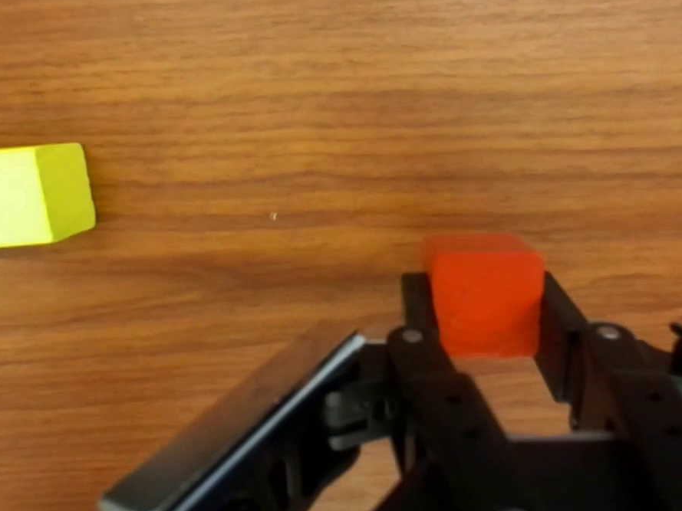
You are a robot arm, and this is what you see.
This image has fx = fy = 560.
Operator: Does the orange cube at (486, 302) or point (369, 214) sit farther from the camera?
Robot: point (369, 214)
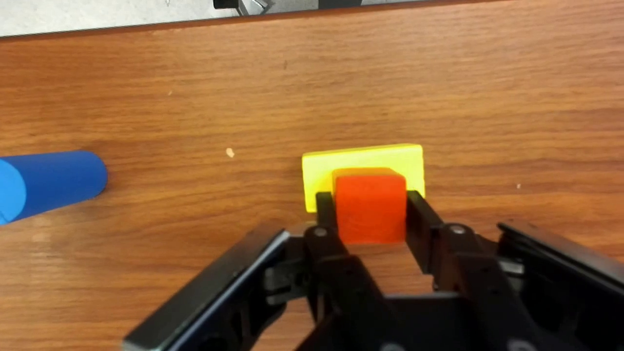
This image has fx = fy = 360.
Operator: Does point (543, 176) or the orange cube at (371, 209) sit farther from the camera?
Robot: point (543, 176)
